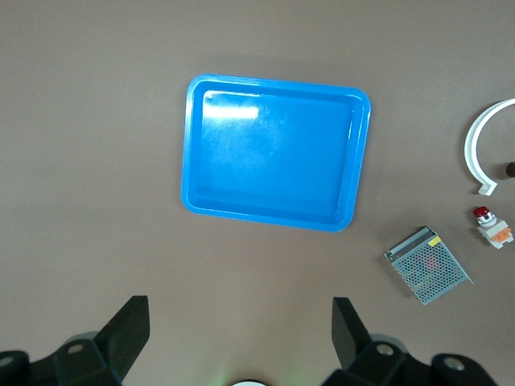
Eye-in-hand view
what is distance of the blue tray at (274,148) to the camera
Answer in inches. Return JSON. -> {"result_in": 23.9}
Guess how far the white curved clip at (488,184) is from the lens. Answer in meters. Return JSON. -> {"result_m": 0.564}
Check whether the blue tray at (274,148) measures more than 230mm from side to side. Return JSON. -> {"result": true}
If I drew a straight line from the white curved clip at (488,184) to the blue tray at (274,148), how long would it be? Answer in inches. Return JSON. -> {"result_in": 15.7}
